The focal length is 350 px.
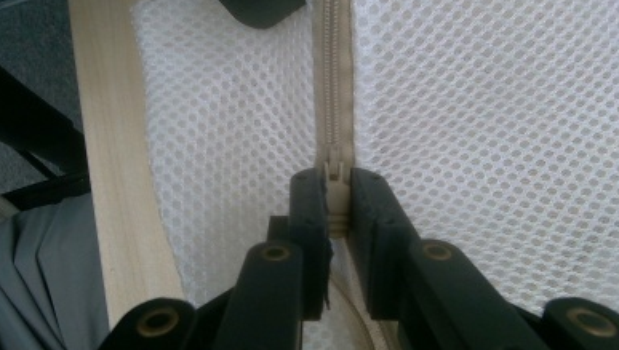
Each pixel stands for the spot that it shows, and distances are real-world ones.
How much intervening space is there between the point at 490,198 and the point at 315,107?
72 millimetres

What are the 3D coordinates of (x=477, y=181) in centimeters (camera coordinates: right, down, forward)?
(6.1, 0.2, 12.7)

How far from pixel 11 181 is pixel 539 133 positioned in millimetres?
1094

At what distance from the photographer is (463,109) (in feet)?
0.424

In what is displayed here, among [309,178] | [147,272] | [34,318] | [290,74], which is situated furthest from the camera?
[34,318]

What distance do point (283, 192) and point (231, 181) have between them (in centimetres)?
2.1

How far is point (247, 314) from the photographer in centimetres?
5.2

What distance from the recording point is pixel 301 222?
72 millimetres

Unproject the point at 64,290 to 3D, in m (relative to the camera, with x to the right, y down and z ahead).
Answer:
(-0.143, 0.067, 0.198)

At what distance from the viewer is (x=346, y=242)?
0.314 ft

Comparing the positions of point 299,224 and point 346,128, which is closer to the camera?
point 299,224

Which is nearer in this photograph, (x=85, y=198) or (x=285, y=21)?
(x=285, y=21)

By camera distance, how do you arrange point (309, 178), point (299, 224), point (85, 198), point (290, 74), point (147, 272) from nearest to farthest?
point (299, 224)
point (309, 178)
point (290, 74)
point (147, 272)
point (85, 198)

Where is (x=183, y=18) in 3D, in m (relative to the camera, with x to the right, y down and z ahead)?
(-0.049, -0.060, 0.132)

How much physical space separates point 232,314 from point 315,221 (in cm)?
2.7

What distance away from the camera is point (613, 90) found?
0.425 feet

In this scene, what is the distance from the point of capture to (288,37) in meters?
0.117

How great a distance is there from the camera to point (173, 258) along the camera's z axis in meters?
0.128

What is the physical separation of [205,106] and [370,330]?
9.5cm

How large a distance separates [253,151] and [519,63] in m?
0.104

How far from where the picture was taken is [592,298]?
0.360 ft

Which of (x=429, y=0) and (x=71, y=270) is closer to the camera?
(x=429, y=0)

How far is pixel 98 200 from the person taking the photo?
14.6 centimetres
